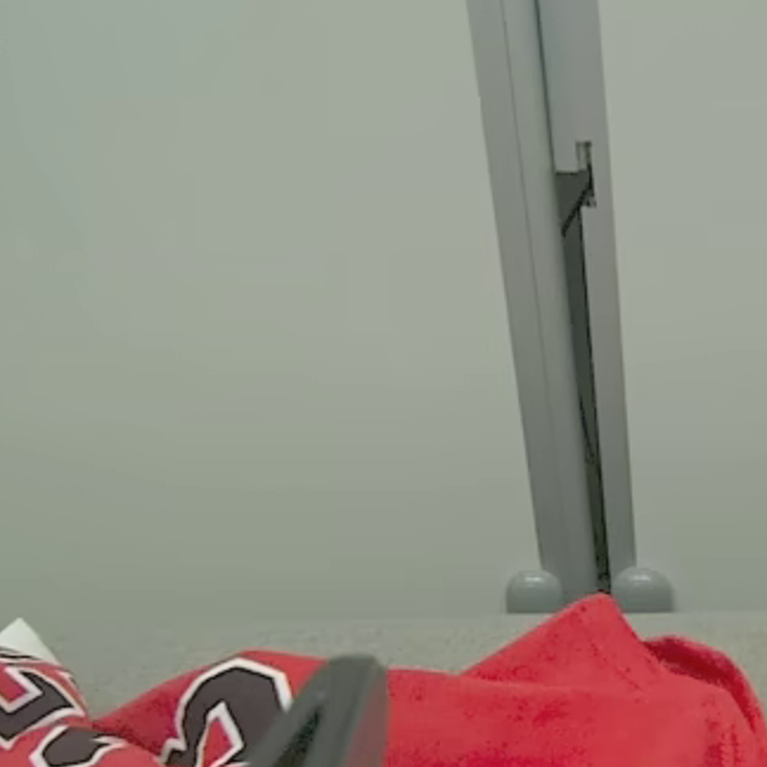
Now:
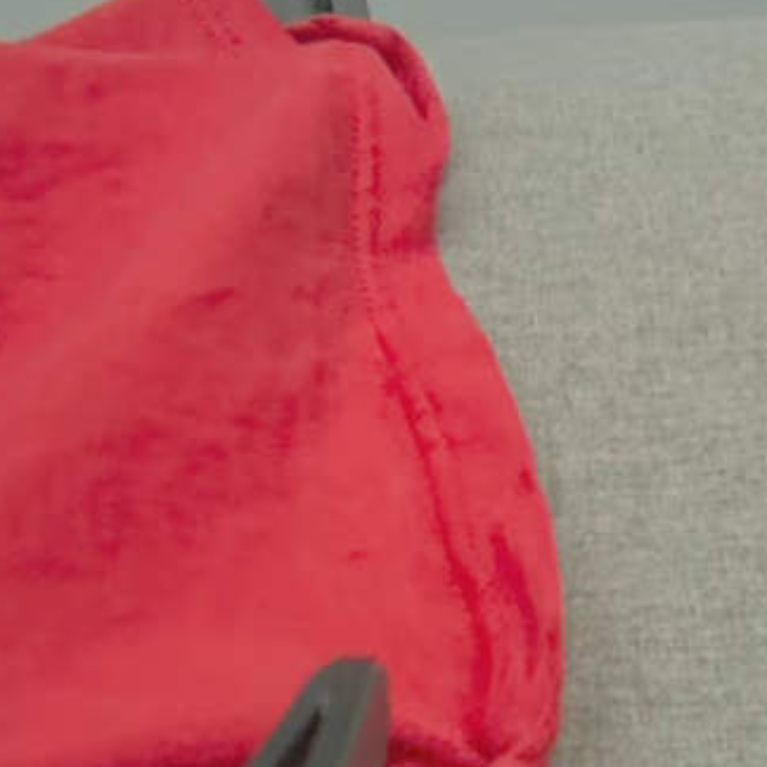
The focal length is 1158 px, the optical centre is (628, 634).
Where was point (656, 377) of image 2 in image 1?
out of view
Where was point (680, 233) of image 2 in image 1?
out of view
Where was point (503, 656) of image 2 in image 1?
out of view
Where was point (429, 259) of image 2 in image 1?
out of view
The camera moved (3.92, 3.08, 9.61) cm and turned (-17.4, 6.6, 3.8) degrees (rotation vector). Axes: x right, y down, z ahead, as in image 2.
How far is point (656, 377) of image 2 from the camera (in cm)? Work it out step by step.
Same point in image 1: out of view, so can't triangulate
Depth ≈ 18.8 cm
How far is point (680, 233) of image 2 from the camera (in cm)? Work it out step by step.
Same point in image 1: out of view, so can't triangulate
Depth ≈ 21.9 cm
